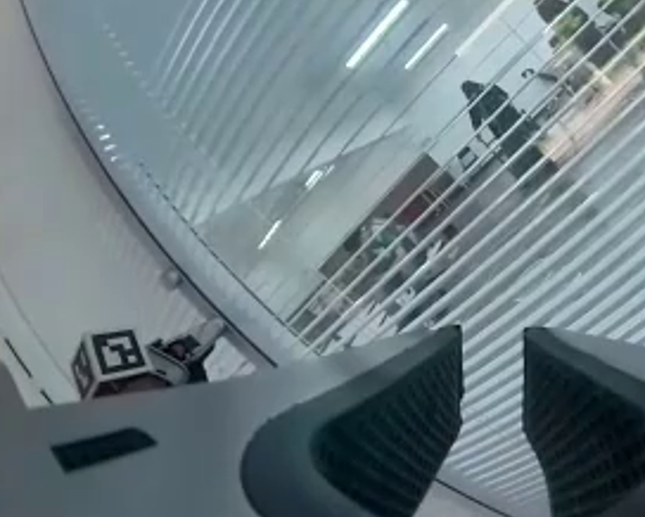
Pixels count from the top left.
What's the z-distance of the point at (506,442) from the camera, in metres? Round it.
It's roughly 0.46 metres from the lens.
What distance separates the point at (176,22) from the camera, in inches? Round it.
About 17 inches.
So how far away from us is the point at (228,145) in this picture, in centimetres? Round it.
Somewhere near 48 centimetres.
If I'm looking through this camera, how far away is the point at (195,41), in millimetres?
The depth is 433 millimetres.
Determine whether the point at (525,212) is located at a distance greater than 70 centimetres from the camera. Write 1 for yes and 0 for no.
0
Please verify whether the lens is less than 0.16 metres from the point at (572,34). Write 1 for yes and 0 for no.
0
